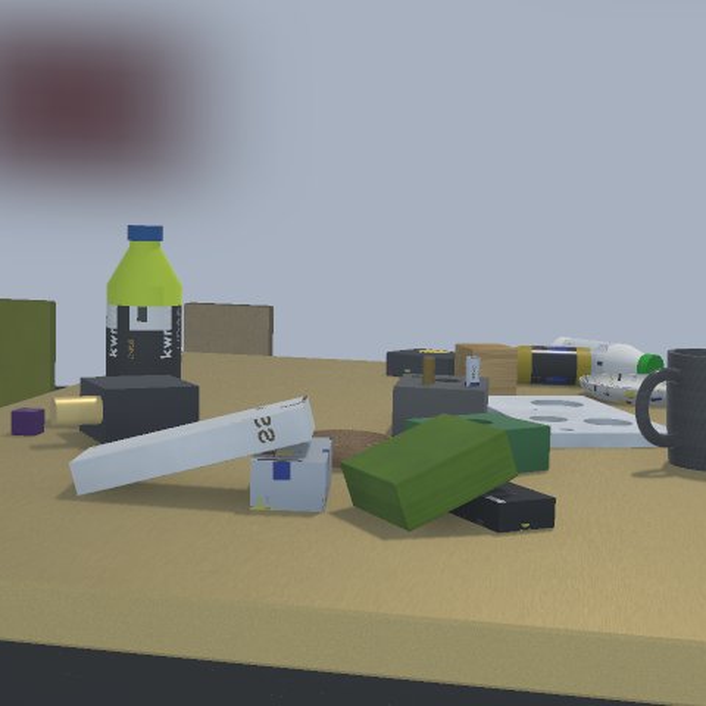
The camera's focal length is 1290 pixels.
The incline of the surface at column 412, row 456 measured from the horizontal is 21 deg.
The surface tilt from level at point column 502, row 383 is 90 deg.
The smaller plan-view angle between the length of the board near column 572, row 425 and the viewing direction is 12 deg.
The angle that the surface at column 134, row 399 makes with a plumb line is 0 deg.
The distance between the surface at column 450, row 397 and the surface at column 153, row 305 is 0.259 m.
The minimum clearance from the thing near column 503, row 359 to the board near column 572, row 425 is 0.078 m.
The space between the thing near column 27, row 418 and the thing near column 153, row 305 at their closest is 0.079 m.
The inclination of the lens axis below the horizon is 6 deg.
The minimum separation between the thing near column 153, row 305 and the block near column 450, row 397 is 0.187 m.
